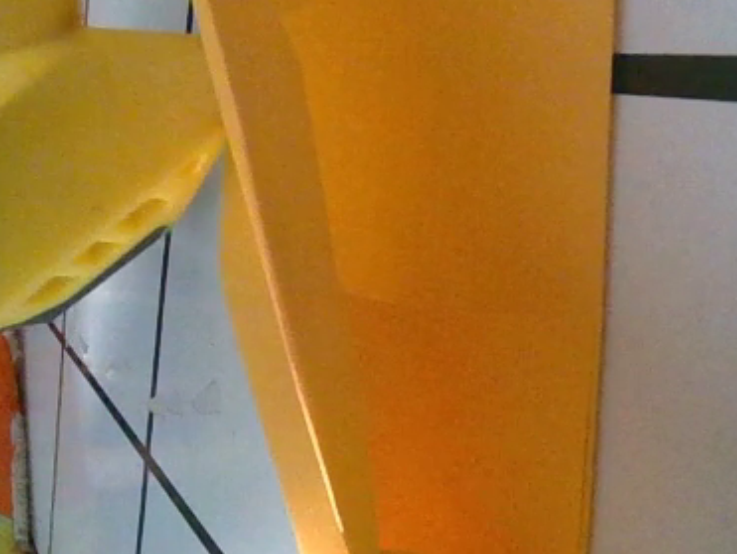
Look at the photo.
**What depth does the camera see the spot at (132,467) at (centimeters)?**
about 21.4 centimeters

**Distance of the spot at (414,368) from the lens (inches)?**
about 4.0 inches

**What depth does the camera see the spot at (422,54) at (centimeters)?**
about 10.2 centimeters

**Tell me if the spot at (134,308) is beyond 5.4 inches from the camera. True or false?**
true

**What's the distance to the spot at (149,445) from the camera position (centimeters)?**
about 20.1 centimeters

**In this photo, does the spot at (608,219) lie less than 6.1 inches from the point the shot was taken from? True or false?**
true

